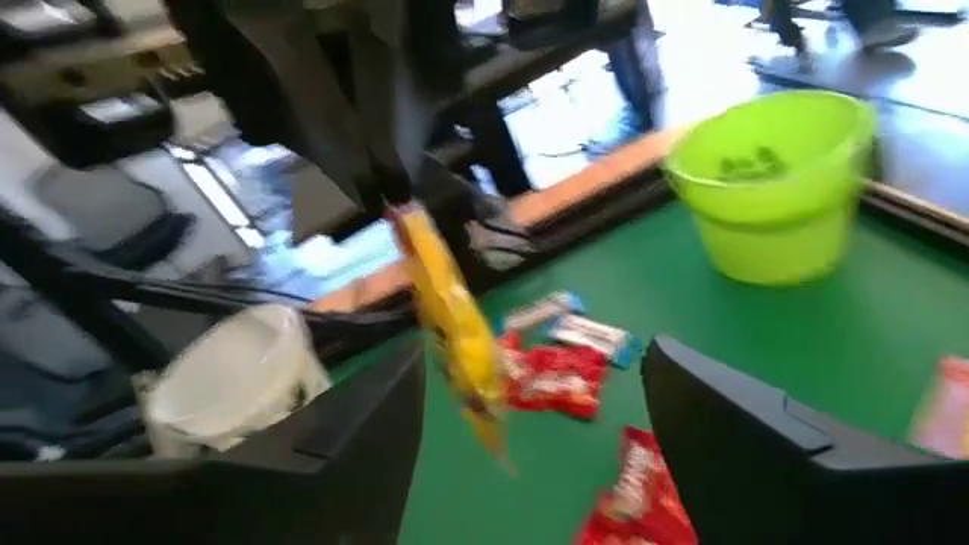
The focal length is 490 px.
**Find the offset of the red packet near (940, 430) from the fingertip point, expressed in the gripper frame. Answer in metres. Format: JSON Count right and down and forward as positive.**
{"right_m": 0.25, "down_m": 0.13, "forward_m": 0.14}

